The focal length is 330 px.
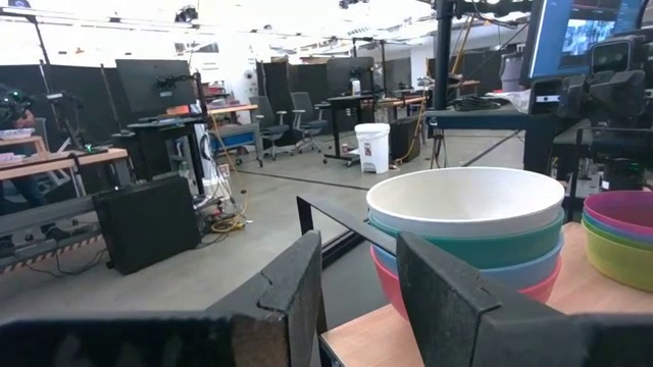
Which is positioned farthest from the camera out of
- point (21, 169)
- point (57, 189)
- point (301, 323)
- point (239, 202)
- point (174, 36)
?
point (174, 36)

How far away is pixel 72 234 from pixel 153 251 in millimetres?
929

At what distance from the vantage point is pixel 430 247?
9.1cm

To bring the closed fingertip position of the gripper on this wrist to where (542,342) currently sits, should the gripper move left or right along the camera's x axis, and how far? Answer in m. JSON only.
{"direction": "right", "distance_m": 0.018}

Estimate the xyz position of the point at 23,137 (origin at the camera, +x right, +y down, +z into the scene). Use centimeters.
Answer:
(-202.2, -32.9, 216.4)

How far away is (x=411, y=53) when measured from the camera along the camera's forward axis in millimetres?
5488

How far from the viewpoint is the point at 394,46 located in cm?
547.2

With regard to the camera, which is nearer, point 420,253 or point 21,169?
point 420,253

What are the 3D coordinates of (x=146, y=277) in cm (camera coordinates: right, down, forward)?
(-128.1, 63.8, 229.6)

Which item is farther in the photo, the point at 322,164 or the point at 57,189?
the point at 322,164

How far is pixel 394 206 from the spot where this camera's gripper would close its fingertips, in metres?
0.232

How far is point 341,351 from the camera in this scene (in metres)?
0.319

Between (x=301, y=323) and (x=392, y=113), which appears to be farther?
(x=392, y=113)

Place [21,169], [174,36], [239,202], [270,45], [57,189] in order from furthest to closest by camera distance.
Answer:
[270,45] → [174,36] → [239,202] → [57,189] → [21,169]

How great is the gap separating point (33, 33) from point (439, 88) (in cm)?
440.5

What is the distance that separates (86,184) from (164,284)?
1316 millimetres

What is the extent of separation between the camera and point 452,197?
0.353 meters

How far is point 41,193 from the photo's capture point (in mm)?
2612

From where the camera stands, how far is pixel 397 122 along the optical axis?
4.316 meters

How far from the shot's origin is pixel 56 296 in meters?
2.176

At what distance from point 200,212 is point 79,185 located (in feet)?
3.164

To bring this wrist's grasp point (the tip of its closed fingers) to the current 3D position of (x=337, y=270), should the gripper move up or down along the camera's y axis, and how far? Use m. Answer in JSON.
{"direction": "down", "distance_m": 0.107}

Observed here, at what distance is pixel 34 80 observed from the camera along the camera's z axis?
251.9cm

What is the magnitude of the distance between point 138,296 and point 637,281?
2.396 meters

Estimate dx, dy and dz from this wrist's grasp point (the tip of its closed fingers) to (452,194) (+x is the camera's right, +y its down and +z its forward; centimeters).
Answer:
(12.2, -1.1, 24.4)

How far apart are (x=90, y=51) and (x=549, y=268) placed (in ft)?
16.775

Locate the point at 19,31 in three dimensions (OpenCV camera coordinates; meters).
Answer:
(-3.207, -1.614, 3.400)
